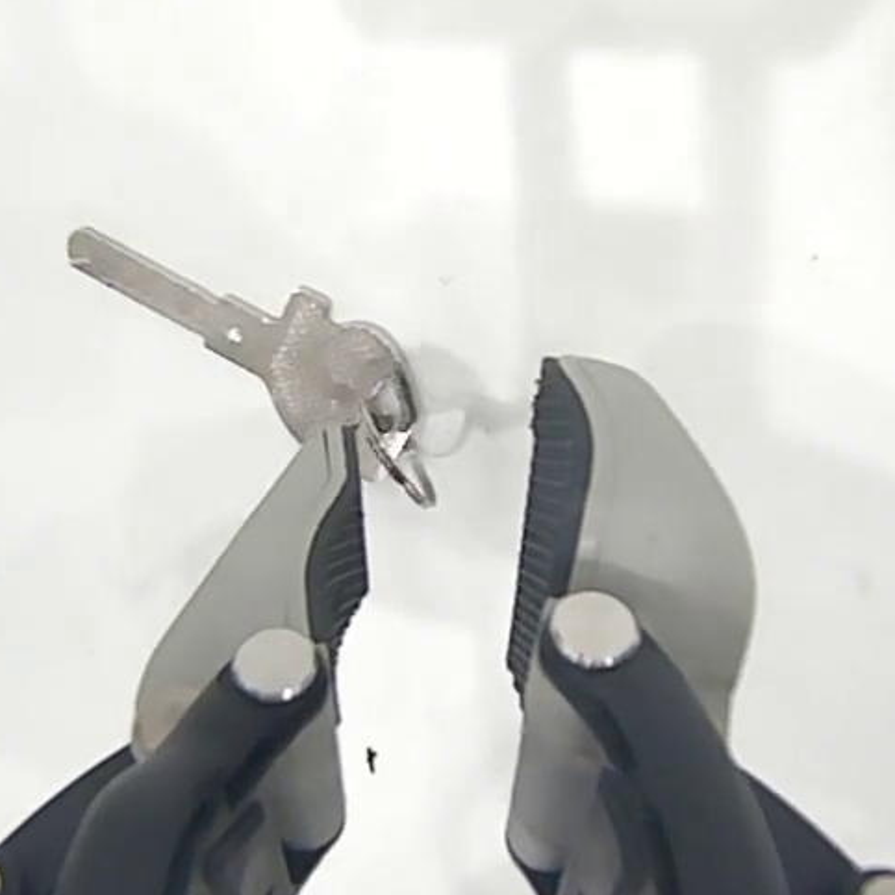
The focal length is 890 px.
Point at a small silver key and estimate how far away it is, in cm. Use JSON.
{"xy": [327, 375], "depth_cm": 15.0}
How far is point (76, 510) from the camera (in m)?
0.178
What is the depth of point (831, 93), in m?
0.118
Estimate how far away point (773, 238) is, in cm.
12.8
